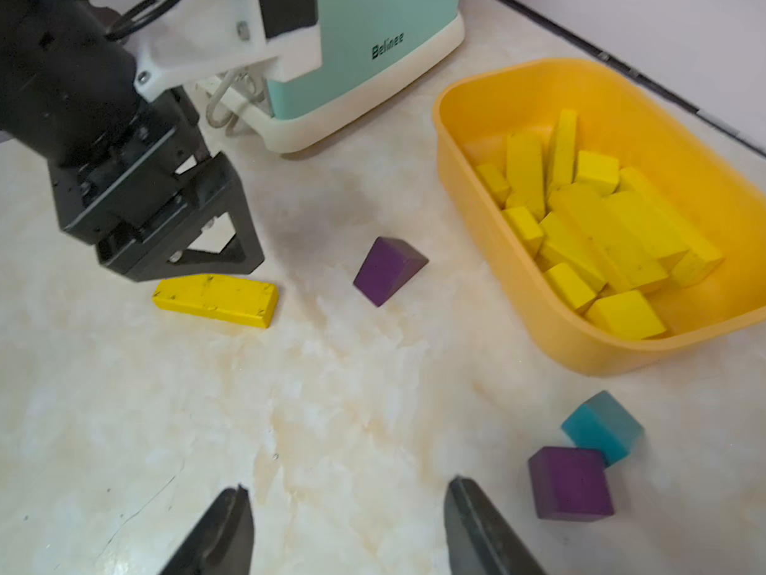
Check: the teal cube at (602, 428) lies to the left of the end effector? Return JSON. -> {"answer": false}
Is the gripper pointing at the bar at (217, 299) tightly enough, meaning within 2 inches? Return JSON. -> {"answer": false}
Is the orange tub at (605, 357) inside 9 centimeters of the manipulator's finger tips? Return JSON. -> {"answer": false}
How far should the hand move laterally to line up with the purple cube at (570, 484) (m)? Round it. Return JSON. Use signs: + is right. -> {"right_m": 0.11}
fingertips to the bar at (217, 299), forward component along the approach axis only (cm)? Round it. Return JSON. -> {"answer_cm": 20}
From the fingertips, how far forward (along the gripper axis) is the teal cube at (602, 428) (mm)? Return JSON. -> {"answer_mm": 102}
